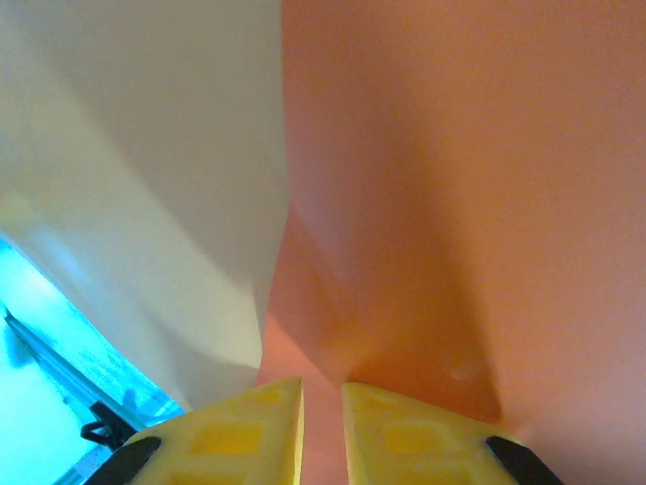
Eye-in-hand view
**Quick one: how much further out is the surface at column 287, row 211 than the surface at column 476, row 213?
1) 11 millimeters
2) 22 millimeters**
2

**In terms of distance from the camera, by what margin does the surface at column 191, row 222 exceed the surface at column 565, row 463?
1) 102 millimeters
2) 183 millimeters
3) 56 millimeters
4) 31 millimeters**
4

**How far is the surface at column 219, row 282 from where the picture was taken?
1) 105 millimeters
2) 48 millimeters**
1

